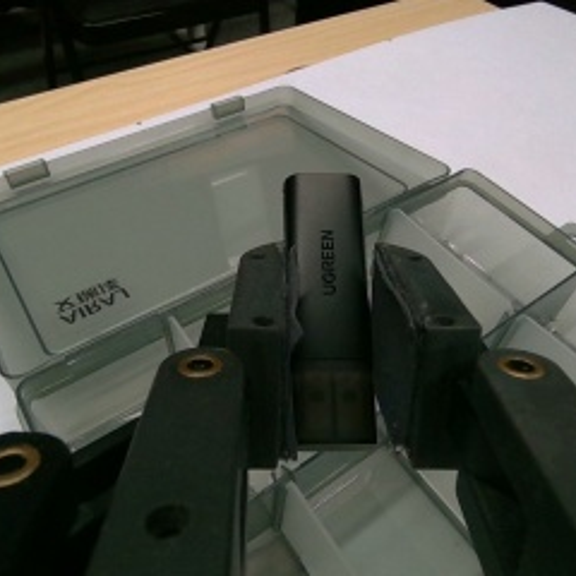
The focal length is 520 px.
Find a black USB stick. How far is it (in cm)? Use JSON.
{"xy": [332, 382], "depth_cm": 9.3}
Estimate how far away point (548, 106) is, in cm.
34.4
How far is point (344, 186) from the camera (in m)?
0.106
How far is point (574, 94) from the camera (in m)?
0.355
